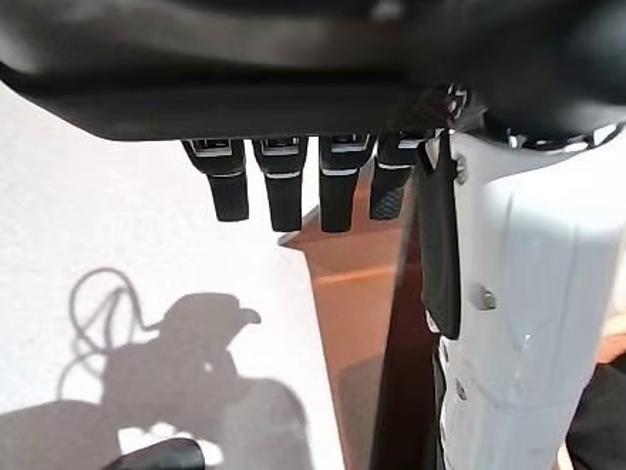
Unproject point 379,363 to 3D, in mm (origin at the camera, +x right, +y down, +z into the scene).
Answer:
(88, 174, 607)

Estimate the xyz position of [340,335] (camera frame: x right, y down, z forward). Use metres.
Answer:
(0.037, 0.136, 0.611)

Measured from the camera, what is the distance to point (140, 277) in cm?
57.0

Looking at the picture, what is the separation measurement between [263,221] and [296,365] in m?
0.205

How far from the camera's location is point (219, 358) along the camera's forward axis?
55.6cm

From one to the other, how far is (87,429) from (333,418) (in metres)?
0.283

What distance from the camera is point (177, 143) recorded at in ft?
2.163

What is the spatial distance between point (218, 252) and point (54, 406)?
256mm

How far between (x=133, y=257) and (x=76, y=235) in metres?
0.073

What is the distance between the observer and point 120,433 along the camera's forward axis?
0.496 metres

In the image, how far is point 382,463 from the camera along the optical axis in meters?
0.435

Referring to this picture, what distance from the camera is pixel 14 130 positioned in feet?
1.974

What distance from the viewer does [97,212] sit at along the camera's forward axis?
0.587 m

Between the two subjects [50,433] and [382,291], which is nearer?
[50,433]

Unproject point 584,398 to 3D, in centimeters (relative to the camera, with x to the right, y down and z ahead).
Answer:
(15.9, 9.6, 26.6)

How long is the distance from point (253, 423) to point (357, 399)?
0.137 meters

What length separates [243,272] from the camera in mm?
610

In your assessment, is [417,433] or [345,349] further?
[345,349]

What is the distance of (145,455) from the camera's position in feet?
1.571

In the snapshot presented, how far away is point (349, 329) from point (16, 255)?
42.2 cm
